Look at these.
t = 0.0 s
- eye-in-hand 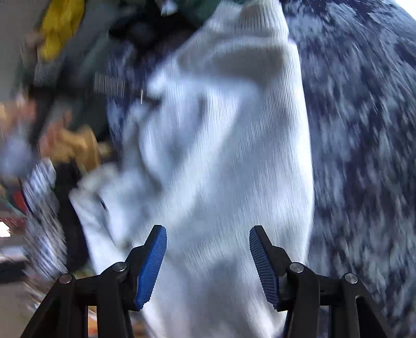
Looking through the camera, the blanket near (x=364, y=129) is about 14.8 centimetres away.
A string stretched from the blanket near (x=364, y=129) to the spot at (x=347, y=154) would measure 3.4 centimetres.
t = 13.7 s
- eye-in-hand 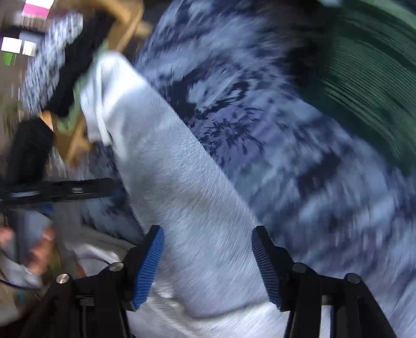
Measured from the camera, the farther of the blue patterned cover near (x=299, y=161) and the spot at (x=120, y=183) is the spot at (x=120, y=183).
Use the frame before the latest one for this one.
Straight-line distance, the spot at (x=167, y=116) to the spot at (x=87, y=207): 21.5 centimetres.
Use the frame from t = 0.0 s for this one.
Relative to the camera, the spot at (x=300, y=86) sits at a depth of 16.8 centimetres.
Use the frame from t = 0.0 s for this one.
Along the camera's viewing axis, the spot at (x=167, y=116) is 22.6 centimetres out.
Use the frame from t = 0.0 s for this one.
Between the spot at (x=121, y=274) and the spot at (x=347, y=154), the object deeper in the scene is the spot at (x=347, y=154).
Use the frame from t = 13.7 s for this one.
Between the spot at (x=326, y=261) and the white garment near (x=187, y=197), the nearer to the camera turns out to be the spot at (x=326, y=261).
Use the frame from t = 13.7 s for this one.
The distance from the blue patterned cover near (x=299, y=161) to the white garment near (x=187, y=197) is 12.5 centimetres.
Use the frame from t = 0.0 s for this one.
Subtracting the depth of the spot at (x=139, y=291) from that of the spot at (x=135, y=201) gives 20.5 centimetres.
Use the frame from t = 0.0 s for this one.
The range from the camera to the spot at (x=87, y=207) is 29.1 centimetres.
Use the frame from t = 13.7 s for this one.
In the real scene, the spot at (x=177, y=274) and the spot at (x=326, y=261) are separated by 17.3 centimetres, point to point.
